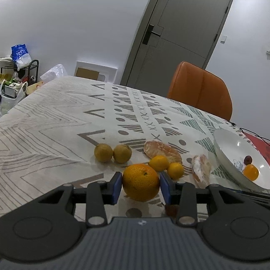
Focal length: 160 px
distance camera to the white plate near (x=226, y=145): 34.9 centimeters.
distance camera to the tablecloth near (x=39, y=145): 18.6 centimeters.
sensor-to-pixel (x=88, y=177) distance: 17.9 centimeters.
